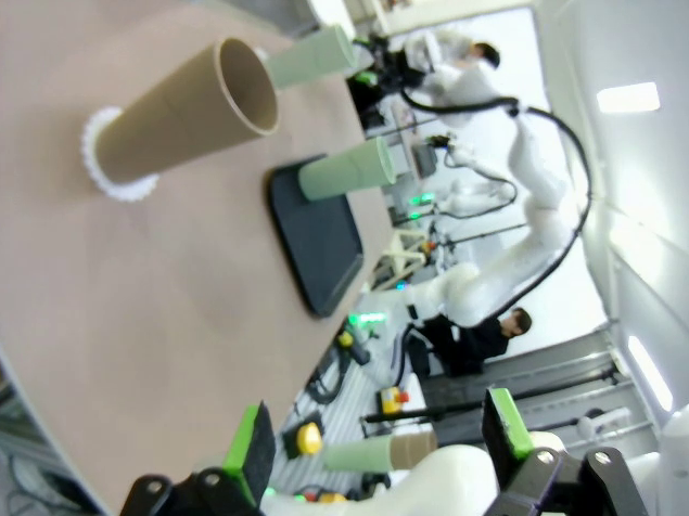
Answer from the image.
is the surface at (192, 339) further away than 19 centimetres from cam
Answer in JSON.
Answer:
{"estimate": true}
